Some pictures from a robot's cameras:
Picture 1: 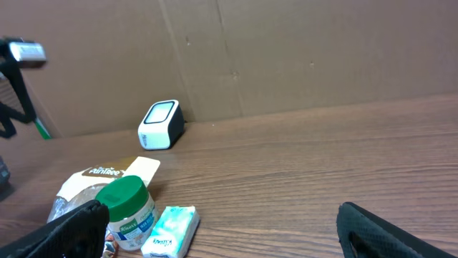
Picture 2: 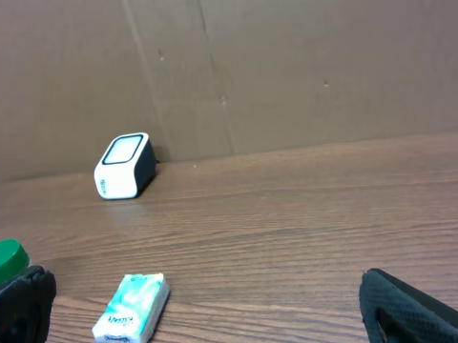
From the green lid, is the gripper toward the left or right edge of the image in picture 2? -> Right
